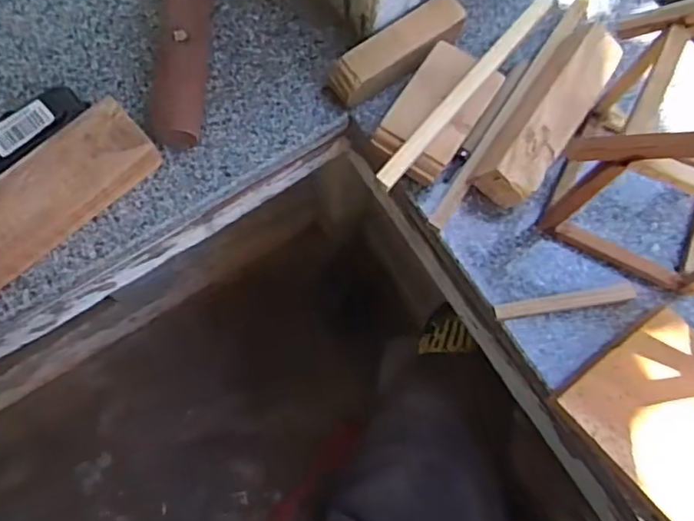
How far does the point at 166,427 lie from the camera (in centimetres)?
99.6

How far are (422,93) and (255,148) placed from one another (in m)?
0.141

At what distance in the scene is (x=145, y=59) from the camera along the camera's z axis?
1.639 feet

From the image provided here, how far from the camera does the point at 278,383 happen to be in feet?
3.422

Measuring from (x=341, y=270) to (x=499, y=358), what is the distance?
1.693 feet

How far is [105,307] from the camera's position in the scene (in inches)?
34.46

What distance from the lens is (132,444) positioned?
993mm

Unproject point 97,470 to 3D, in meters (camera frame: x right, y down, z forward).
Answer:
(-0.412, 0.347, 0.960)

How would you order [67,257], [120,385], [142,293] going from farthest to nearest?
[120,385] → [142,293] → [67,257]

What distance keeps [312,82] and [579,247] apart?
0.842ft

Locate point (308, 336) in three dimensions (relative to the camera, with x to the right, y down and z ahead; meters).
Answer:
(-0.069, 0.136, 1.049)

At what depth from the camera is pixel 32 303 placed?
44.5 cm

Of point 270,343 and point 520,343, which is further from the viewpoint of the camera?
point 270,343

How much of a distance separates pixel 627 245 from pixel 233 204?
0.327 metres

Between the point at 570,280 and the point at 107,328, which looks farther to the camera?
the point at 107,328

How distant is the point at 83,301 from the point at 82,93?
0.177 m

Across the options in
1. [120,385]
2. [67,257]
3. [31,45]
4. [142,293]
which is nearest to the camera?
[67,257]

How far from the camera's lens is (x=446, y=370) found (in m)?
0.569

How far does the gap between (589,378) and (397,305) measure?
1.758ft

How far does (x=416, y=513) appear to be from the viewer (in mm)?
496

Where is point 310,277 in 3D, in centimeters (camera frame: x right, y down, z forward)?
(-6.4, 2.9, 102.2)

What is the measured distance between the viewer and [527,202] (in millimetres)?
489
